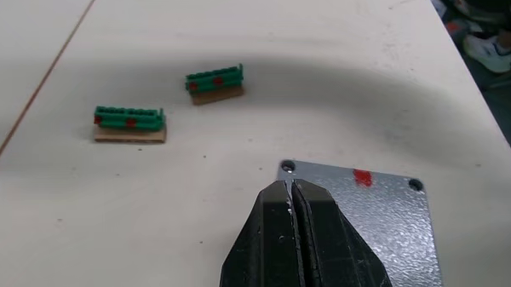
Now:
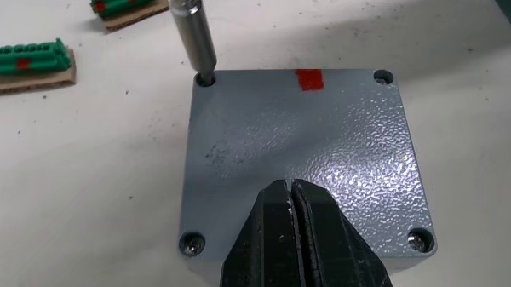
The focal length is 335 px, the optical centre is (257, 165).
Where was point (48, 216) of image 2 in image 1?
[135, 247]
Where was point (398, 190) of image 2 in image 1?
[422, 270]
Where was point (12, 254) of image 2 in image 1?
[103, 272]
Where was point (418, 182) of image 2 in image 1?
[437, 267]
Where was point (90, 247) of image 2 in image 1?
[166, 278]
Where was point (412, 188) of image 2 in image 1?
[433, 270]
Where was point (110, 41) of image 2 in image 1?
[196, 114]
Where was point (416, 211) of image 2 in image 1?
out of view
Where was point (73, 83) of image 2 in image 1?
[163, 142]
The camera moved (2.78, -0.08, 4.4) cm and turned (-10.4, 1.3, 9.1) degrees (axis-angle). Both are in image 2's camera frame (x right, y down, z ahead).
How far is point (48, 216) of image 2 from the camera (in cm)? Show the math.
In image 1: (135, 247)
Lens distortion: small
Without the rotation = (135, 247) rotated by (10.4, -1.3, -9.1) degrees = (140, 203)
Disparity in x = 140 − 48 = 92 px
Pixels from centre = 140 − 257 = -117 px
Depth = (focal length × move right − pixels from centre × move ahead) / disparity = (335 × 2.78 − (-117) × 4.4) / 92 = (931.3 − (-514.8)) / 92 = 1446.1 / 92 = 15.7 cm
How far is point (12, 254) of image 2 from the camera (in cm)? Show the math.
In image 1: (103, 272)
Lens distortion: too large to triangulate
Depth ≈ 14.8 cm
